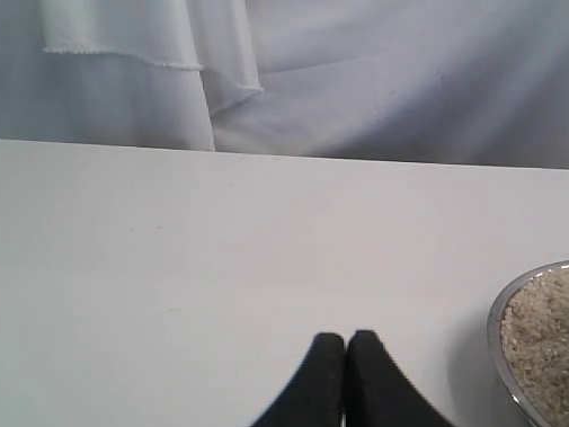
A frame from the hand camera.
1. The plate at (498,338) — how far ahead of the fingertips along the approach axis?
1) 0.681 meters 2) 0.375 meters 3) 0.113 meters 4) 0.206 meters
4) 0.206 meters
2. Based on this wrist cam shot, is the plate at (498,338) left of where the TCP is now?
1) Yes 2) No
2) No
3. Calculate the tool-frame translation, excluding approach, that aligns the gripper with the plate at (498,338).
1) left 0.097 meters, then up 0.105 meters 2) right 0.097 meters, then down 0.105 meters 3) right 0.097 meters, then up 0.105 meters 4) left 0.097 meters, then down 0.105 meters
2) right 0.097 meters, then down 0.105 meters
